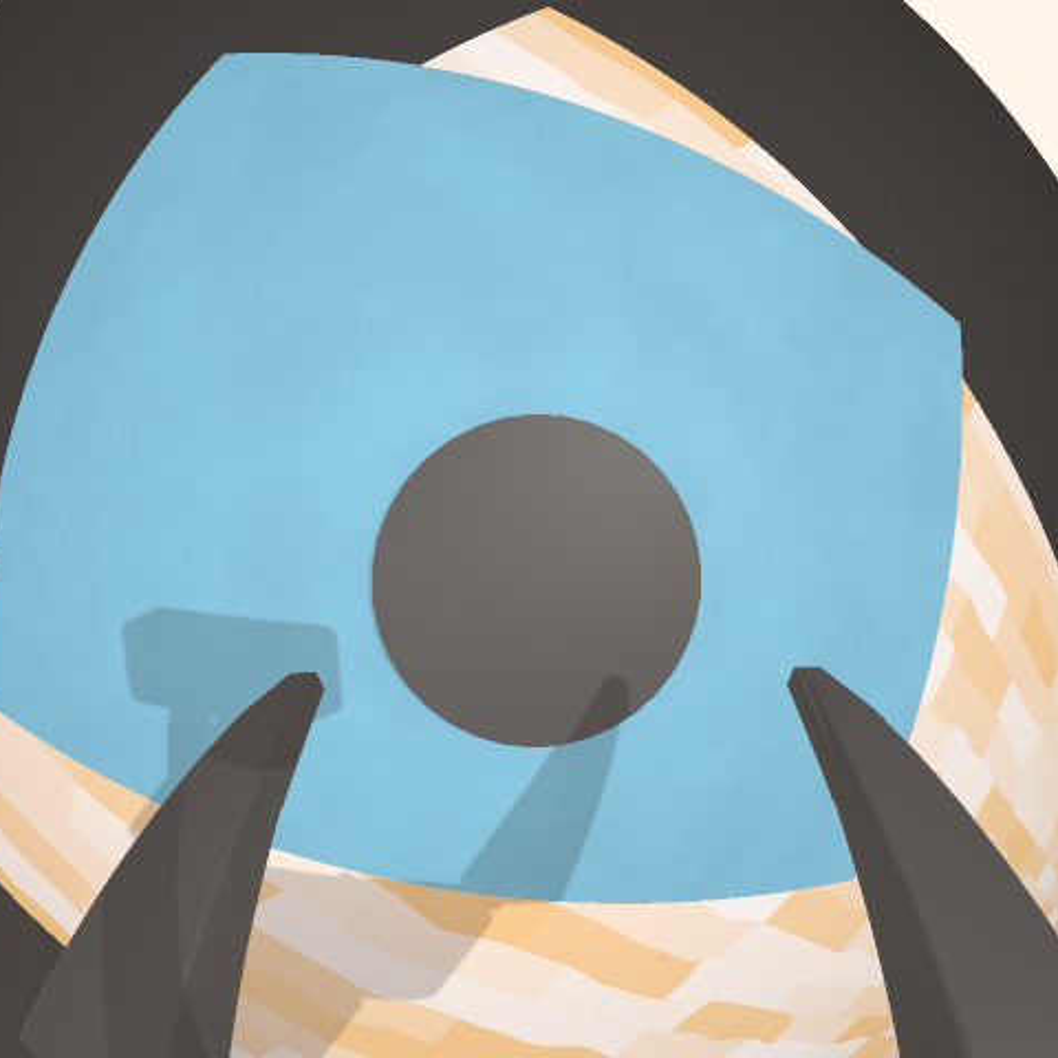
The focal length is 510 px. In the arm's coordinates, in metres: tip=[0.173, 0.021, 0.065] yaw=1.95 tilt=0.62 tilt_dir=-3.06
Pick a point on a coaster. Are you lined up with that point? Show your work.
Coaster: at (536, 580)
Spot straight below the gripper: (520, 641)
Gap right in the image ≈ 0.005 m
Gap up in the image ≈ 0.018 m
Image right, in the arm's axes = (cos(yaw), sin(yaw)) = (cos(1.95), sin(1.95)) = (-0.370, 0.929)
Image up, in the arm's axes = (-sin(yaw), cos(yaw)) = (-0.929, -0.370)
Move = gap right · image right + gap up · image up = 0.005 · (-0.370, 0.929) + 0.018 · (-0.929, -0.370) = (-0.019, -0.002) m
New position = tip + move = (0.173, 0.021) + (-0.019, -0.002) = (0.154, 0.019) m
Distance to move = √((-0.019)² + (-0.002)²) = 0.019 m
Lined up (within 0.02 m)? 0.019 < 0.02, so yes
